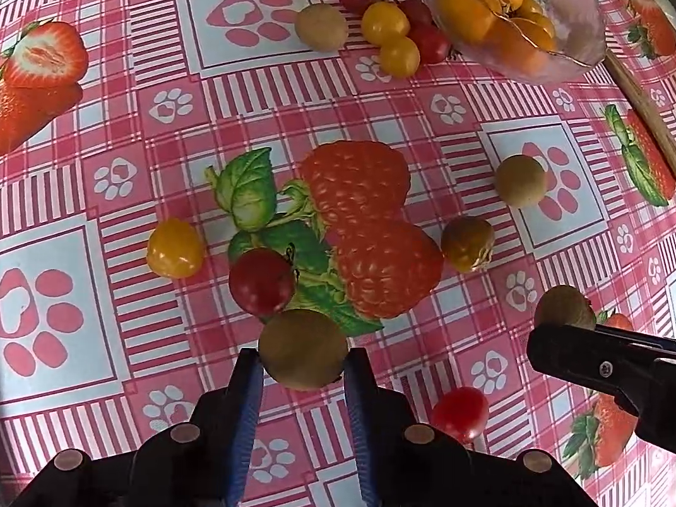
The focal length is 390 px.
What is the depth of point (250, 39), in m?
0.17
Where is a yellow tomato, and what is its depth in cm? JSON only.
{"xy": [175, 254], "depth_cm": 12.6}
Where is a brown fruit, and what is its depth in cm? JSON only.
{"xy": [519, 174], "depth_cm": 14.9}
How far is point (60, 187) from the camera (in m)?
0.14
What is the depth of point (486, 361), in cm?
15.0
